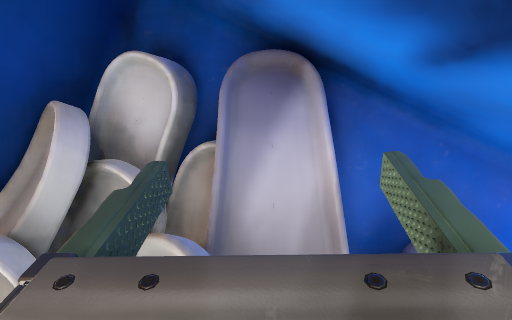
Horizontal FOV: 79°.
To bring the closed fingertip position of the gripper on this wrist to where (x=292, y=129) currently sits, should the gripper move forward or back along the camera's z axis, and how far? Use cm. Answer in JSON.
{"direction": "forward", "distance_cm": 7.2}

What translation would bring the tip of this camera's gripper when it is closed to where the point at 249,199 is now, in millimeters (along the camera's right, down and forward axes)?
(-13, 21, 58)

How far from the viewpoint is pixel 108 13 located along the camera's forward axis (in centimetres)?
30.6

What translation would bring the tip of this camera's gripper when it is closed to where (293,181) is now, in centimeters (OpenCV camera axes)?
(1.9, 0.9, 6.0)

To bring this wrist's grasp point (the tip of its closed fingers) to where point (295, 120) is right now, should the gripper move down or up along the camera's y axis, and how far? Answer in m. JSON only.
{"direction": "up", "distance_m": 0.037}

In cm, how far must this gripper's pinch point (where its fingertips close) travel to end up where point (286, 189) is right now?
6.2

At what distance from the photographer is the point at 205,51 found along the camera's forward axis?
0.310 metres

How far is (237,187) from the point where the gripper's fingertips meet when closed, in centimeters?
6.6

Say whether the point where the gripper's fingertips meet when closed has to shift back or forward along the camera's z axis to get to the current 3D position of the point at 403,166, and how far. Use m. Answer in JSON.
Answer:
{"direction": "back", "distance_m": 0.026}

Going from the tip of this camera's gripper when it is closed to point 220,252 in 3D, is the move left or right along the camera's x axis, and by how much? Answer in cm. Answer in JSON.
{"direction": "left", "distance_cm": 3.3}

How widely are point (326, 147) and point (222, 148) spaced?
0.242 feet

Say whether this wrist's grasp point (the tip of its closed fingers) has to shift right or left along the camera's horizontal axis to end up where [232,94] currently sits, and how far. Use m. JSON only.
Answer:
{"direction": "left", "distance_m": 0.027}

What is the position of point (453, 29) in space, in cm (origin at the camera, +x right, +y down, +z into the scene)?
(8.7, -5.7, 13.6)

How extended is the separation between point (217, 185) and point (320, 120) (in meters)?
0.089

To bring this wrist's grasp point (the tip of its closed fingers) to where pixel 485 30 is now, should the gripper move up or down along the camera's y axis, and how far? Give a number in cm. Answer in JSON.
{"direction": "up", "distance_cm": 6.0}

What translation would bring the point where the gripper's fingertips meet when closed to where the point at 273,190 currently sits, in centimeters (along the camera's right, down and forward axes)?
(0.4, 1.5, 5.9)

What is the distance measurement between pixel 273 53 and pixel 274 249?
0.156 meters

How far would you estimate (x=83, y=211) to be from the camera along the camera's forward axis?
0.926 feet

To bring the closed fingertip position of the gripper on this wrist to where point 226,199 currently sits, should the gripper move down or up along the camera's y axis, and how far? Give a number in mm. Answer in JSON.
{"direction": "down", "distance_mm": 21}

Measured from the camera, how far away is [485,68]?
6.05 inches
